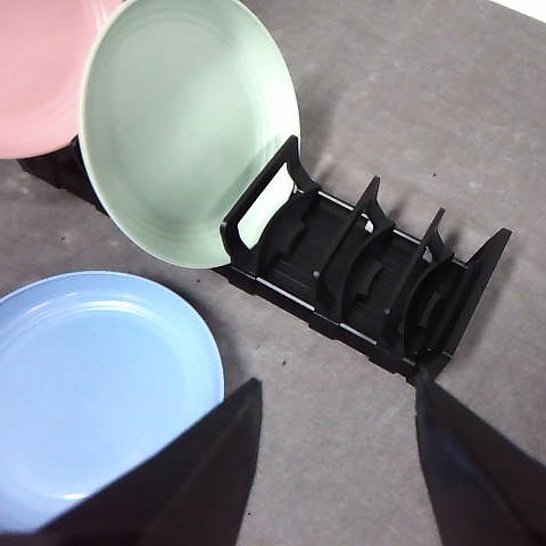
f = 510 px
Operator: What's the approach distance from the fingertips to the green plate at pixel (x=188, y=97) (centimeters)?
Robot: 30.6 centimeters.
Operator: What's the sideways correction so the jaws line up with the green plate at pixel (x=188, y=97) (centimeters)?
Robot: Left by 11.3 centimeters.
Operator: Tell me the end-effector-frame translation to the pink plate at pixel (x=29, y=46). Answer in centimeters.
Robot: Left by 24.1 centimeters / up by 9.1 centimeters / forward by 33.3 centimeters.
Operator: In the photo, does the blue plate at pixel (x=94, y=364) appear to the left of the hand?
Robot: Yes.
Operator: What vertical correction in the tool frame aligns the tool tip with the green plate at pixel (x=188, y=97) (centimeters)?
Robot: Up by 5.4 centimeters.
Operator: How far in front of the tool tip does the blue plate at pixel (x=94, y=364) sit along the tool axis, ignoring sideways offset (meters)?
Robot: 0.232 meters.
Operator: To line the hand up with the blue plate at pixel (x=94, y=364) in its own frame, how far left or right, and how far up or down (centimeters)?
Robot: Left by 18.3 centimeters / down by 13.3 centimeters.
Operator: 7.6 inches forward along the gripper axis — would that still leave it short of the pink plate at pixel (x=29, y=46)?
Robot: Yes.
